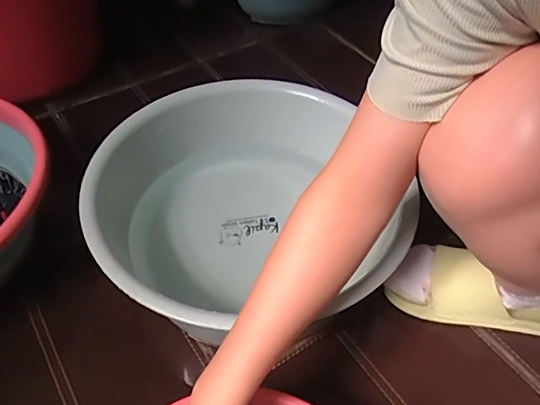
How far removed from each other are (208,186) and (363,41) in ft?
2.23

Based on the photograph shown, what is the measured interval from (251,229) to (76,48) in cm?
59.9

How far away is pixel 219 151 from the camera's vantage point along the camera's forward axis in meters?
0.70

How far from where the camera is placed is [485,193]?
288 millimetres

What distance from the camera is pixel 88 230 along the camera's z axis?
511mm

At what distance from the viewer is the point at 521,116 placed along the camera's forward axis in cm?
26.8

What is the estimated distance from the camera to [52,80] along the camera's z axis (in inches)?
39.94

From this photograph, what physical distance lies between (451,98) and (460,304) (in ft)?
1.19

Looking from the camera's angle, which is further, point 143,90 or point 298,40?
point 298,40

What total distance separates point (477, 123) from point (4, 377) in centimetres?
62.9

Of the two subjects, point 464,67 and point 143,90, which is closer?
point 464,67

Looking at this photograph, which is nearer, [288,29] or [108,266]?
[108,266]

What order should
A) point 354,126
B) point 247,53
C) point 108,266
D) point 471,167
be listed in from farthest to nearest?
point 247,53, point 108,266, point 354,126, point 471,167

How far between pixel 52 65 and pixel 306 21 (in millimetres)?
564

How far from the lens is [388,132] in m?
0.34

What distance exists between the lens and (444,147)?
0.31m

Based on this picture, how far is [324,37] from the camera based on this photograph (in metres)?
1.13

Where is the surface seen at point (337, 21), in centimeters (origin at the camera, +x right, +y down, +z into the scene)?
(16.1, -43.1, 112.7)

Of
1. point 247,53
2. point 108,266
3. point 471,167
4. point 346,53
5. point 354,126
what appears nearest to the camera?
point 471,167

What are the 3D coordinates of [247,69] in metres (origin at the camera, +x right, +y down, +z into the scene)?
(-0.051, -0.300, 1.064)

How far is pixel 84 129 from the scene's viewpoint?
0.90m

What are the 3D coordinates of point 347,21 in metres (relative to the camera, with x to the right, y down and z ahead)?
(0.187, -0.435, 1.137)

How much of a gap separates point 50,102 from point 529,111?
838mm
